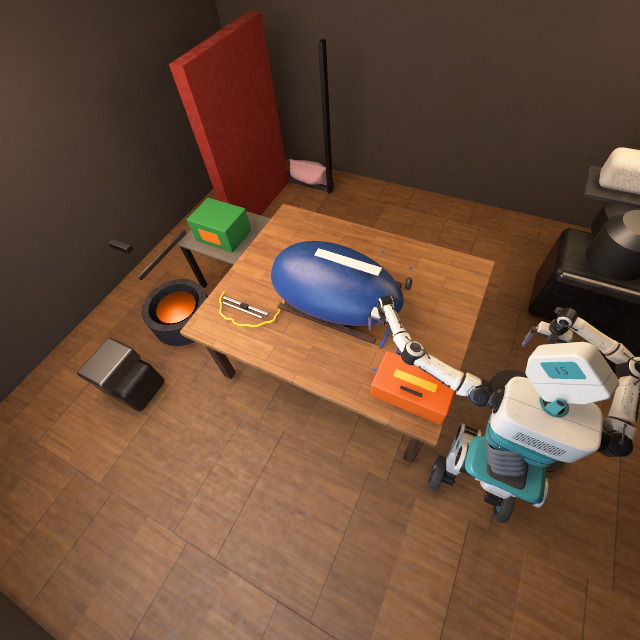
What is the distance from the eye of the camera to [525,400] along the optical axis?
4.565 ft

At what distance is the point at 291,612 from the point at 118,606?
0.992 metres

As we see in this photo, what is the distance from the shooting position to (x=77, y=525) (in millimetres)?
2343

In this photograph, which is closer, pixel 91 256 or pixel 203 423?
pixel 203 423

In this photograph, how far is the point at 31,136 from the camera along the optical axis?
2463 millimetres

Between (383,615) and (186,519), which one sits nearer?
(383,615)

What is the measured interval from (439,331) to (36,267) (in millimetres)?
2937

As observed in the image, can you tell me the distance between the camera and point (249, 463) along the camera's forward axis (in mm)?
2482

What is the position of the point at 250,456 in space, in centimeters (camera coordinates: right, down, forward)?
(-47.4, 93.1, 250.8)

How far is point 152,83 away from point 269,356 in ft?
8.809

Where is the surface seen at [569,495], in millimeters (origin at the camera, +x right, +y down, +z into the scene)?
(1521, 1070, 2243)

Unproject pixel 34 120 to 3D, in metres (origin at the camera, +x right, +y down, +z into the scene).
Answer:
(-1.900, -1.328, 2.448)

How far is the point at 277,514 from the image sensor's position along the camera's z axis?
2297mm

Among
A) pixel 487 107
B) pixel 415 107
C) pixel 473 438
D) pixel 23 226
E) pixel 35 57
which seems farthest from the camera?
pixel 415 107

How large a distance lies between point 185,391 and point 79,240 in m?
1.530

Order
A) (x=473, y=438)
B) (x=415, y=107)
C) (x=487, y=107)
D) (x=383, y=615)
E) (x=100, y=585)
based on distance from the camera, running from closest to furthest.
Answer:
(x=473, y=438), (x=383, y=615), (x=100, y=585), (x=487, y=107), (x=415, y=107)

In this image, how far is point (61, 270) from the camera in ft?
9.690

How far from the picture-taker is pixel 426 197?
388.0cm

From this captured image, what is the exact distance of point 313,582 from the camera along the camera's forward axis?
2.090 m

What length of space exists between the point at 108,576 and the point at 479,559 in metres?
2.167

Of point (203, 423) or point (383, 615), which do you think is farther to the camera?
point (203, 423)

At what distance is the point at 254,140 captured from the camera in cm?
338.3

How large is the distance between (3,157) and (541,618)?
4.153 meters
